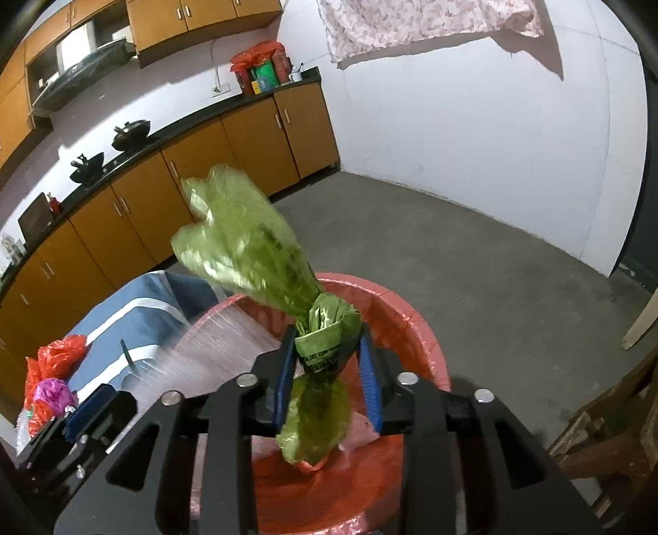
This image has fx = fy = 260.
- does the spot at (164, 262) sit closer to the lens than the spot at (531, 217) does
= No.
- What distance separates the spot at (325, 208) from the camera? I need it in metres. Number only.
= 1.47
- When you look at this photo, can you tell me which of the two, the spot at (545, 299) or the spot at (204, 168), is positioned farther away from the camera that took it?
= spot at (204, 168)
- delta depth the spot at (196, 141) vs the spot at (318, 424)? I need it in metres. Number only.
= 1.12
